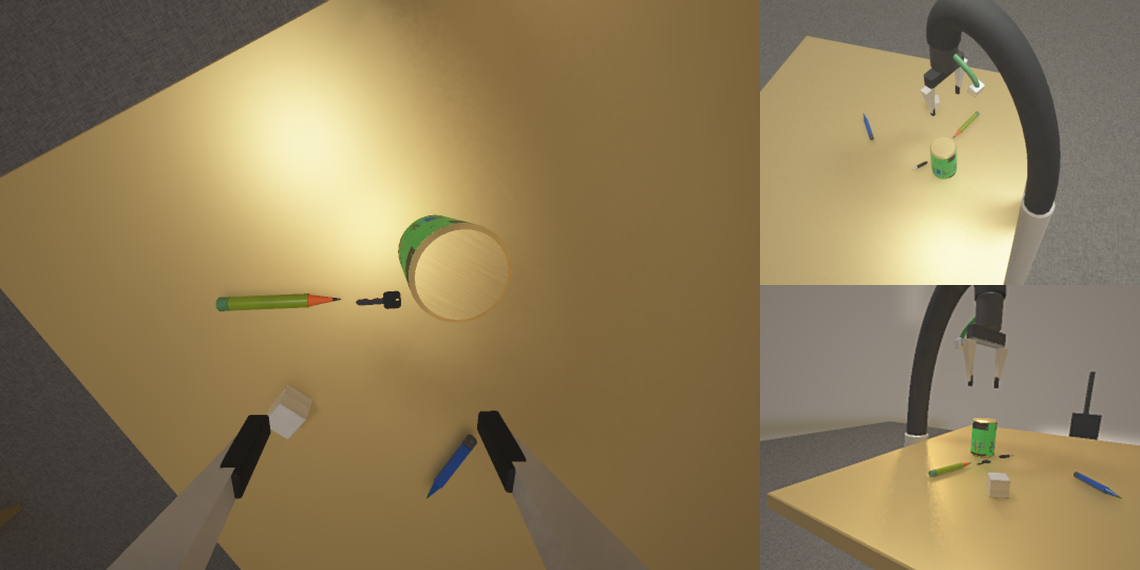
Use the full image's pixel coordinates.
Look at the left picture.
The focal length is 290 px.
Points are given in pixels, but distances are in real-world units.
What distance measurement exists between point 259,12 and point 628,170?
122.9 centimetres

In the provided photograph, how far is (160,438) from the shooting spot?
14.77 inches

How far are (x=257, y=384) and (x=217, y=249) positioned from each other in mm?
168

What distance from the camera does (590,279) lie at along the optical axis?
1.056 feet

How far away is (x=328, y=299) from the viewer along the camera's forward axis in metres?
0.313

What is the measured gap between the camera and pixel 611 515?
426mm

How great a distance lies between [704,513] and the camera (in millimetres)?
427

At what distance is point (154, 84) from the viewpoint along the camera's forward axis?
3.351 ft

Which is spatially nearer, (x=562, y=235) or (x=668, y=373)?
(x=562, y=235)

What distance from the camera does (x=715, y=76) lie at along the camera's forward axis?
26.8cm

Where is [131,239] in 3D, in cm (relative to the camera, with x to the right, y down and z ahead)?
(-25.9, -4.8, 30.2)

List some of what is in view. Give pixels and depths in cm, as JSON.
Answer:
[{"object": "marker", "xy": [271, 302], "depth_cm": 30.8}, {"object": "can", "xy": [454, 267], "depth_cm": 20.3}, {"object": "key", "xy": [386, 299], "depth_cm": 32.2}, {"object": "cube", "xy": [288, 412], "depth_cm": 32.4}]

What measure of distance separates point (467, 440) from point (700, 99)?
431mm

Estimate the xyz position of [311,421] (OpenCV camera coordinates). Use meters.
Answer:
(-0.089, 0.175, 0.371)

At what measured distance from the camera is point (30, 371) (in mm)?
1337

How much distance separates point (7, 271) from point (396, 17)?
1.541 feet

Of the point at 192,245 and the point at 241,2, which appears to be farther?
the point at 241,2
